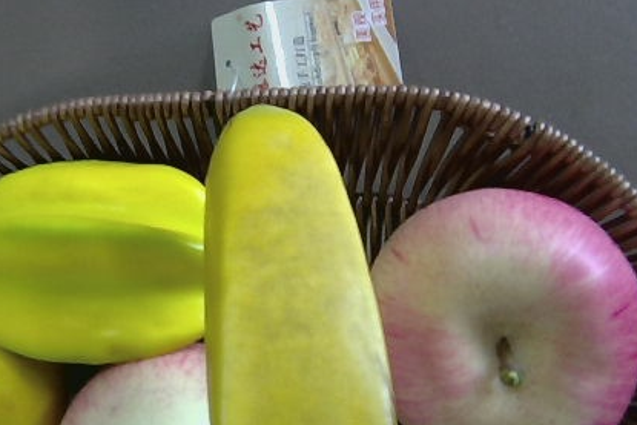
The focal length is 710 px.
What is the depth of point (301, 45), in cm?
27.9
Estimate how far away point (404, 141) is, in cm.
24.8
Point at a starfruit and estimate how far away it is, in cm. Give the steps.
Pixel: (71, 261)
Edges: (72, 161), (72, 361)
Apparent size = 361 - 161 = 200 px
Physical size ≈ 6.6 cm
Depth = focal length × physical size / apparent size = 710 × 6.6 / 200 = 23.4 cm
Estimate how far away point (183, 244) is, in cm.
22.2
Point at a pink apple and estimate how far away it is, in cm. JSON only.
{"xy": [510, 299], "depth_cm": 19.2}
